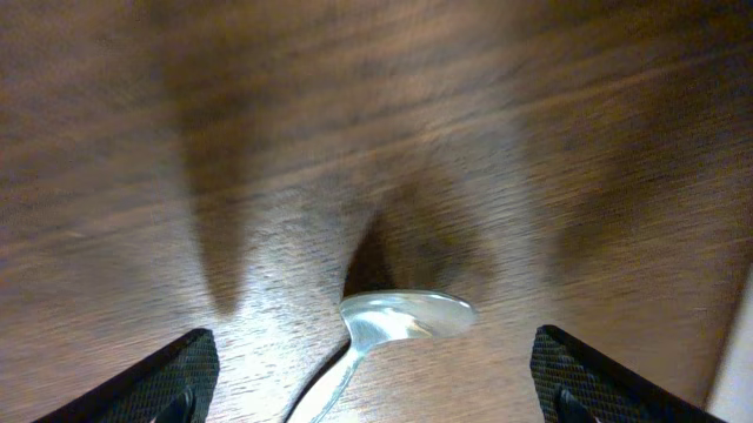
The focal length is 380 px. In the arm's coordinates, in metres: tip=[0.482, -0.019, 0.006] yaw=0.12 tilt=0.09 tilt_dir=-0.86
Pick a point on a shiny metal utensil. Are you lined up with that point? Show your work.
Shiny metal utensil: pixel (388, 316)
Where the gripper would land: (372, 327)
Error right in the picture ≈ 0.004 m
Error up in the picture ≈ 0.005 m
Picture right, in the arm's axes = (cos(yaw), sin(yaw)) = (cos(0.12), sin(0.12)) = (0.993, 0.120)
Picture up, in the arm's axes = (-sin(yaw), cos(yaw)) = (-0.120, 0.993)
Move = error right × picture right + error up × picture up = 0.004 × (0.993, 0.120) + 0.005 × (-0.120, 0.993) = (0.003, 0.005) m
Goal = tip + move = (0.482, -0.019) + (0.003, 0.005) = (0.485, -0.014) m
Distance to move = √(0.003² + 0.005²) = 0.006 m
Lined up (within 0.02 m)? 0.006 < 0.02, so yes
